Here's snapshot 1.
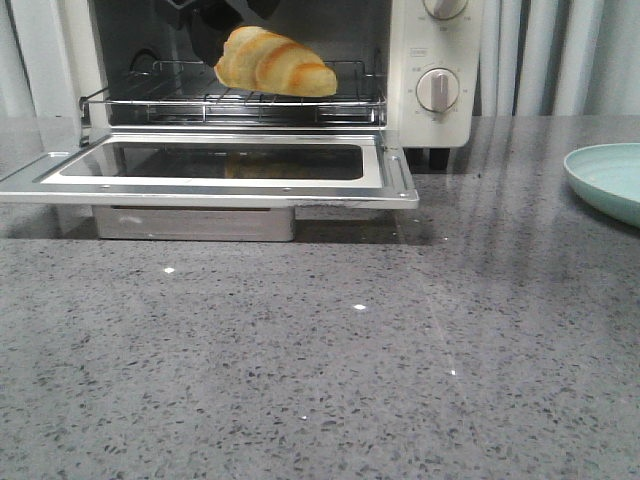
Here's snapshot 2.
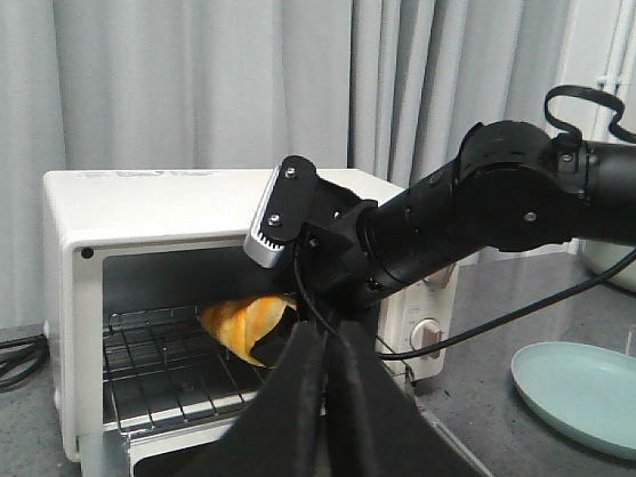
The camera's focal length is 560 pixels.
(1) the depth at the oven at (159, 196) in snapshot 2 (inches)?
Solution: The depth is 19.1 inches.
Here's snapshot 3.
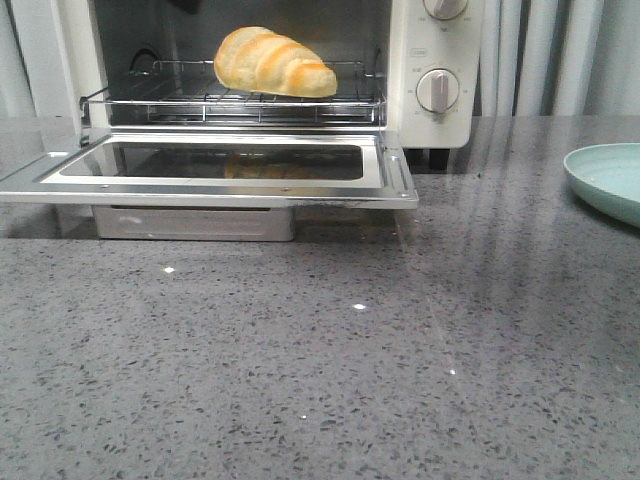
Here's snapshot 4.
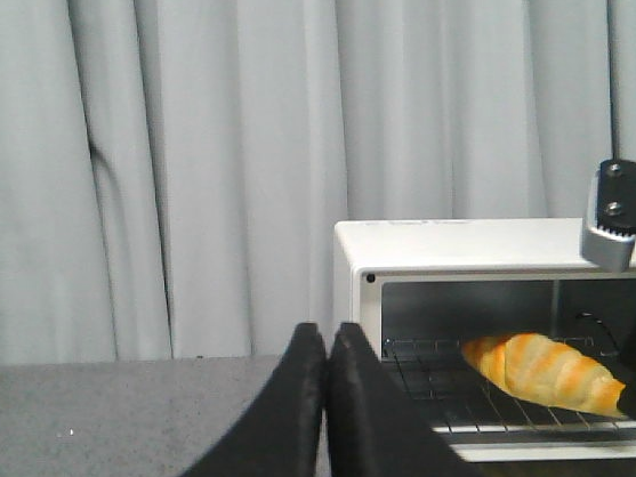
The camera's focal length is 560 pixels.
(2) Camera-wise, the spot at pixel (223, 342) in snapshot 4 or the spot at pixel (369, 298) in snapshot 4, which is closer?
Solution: The spot at pixel (369, 298) in snapshot 4 is nearer the lens.
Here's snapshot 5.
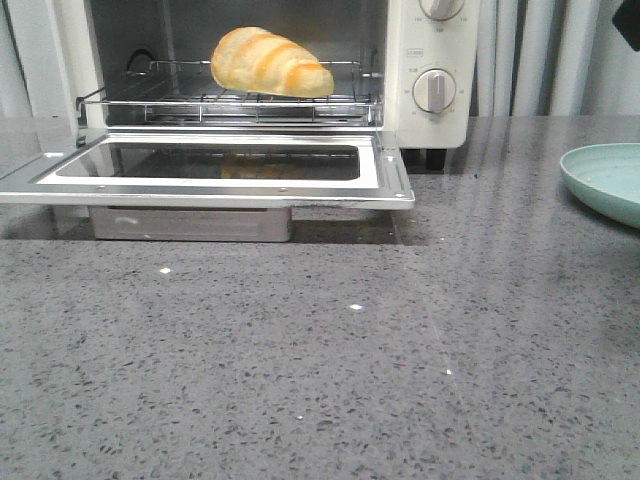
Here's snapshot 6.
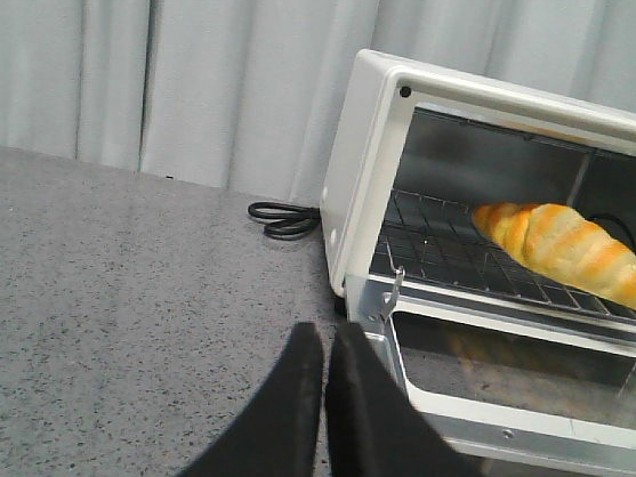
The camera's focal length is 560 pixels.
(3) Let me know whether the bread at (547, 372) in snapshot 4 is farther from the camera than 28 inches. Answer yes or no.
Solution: no
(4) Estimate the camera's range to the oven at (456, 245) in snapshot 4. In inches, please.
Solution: 20.8 inches, roughly.
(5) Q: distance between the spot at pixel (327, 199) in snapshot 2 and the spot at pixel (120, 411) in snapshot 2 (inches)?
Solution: I get 10.0 inches.
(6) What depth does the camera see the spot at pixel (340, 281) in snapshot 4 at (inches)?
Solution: It's about 23.2 inches away.
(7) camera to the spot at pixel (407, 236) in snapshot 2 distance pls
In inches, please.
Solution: Approximately 13.5 inches.
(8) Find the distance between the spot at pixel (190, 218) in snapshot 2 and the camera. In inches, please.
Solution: Around 17.2 inches.
